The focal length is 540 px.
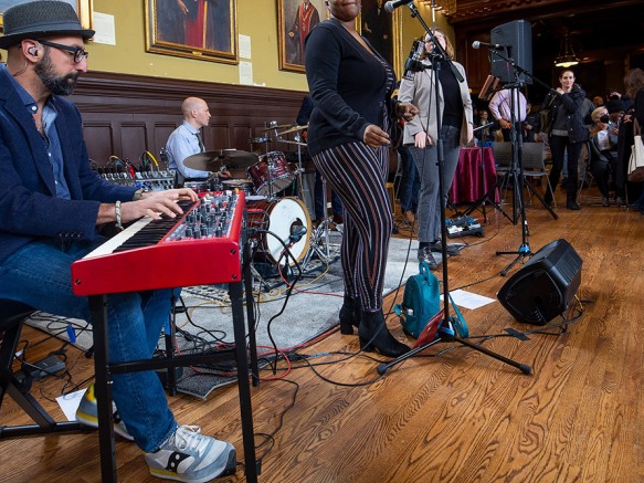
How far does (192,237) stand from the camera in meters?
1.27

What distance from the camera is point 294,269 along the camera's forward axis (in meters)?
4.13

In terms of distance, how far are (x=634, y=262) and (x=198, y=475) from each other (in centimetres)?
366

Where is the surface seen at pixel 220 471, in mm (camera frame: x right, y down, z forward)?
(-294, 666, 1612)

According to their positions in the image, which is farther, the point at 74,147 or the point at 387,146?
the point at 387,146

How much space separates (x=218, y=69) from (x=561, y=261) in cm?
401

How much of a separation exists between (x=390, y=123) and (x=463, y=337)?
1.10 meters

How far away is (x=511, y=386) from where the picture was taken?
211cm

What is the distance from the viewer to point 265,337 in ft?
9.29

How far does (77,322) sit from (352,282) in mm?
1873

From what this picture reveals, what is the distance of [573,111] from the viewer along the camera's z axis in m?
6.51

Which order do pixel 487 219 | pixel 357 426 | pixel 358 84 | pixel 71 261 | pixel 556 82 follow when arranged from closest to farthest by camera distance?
pixel 71 261 < pixel 357 426 < pixel 358 84 < pixel 487 219 < pixel 556 82

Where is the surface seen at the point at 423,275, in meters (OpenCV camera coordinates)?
(0.50, 0.17, 2.66)

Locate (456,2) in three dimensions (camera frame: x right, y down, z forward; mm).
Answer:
(2620, -4633, 10305)

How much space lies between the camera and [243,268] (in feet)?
6.87

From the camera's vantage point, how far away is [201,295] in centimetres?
367

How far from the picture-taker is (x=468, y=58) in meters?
10.8

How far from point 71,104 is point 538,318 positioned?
7.51 ft

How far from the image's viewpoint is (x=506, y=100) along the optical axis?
7.89 meters

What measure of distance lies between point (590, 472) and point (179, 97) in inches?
179

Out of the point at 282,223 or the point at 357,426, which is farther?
the point at 282,223

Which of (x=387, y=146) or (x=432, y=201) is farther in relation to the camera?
(x=432, y=201)

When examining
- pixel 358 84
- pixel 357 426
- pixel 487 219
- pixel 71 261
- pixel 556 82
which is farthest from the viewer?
pixel 556 82
